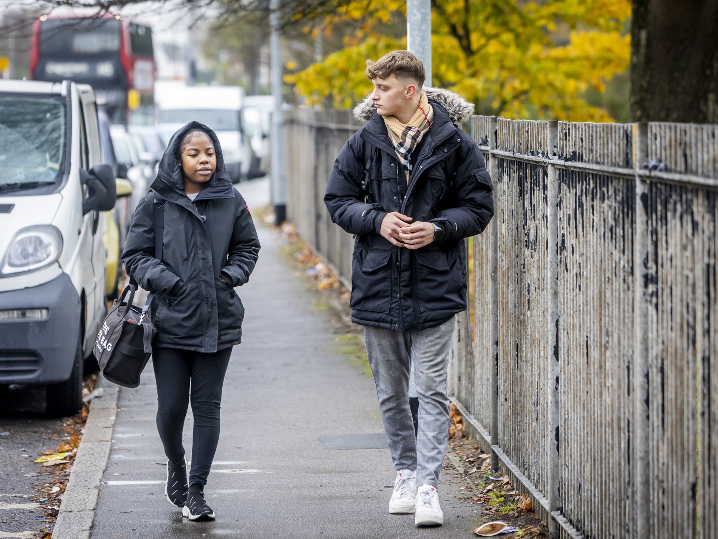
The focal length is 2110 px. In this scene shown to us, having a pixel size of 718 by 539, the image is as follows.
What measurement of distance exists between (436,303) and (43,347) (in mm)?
4326

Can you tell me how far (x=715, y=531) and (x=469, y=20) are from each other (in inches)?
746

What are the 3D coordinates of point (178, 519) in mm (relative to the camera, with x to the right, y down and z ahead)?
(-813, 1127, 9516)

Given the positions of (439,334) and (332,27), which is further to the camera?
(332,27)

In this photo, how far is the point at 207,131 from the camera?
9.28 meters

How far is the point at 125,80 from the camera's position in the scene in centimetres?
5763

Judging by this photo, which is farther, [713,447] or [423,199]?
[423,199]

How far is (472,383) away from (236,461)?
149 cm

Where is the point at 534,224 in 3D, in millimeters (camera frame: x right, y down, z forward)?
(763, -194, 9163)

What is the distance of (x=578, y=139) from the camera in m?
7.82

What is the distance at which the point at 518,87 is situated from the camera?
2417cm

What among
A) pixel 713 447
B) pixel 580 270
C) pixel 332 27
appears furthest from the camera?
pixel 332 27

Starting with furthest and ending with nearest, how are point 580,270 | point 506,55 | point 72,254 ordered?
1. point 506,55
2. point 72,254
3. point 580,270

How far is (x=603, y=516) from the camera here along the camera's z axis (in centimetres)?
764

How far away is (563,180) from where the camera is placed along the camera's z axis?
325 inches

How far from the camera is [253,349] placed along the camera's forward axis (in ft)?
58.5

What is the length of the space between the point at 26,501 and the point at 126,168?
13.8 metres

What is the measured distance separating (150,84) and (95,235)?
160 feet

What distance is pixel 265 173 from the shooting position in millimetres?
78753

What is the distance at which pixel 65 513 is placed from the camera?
964 cm

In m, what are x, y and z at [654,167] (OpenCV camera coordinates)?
(0.90, -0.31, 6.41)

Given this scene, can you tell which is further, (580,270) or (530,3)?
(530,3)

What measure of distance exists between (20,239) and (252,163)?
60.3 metres
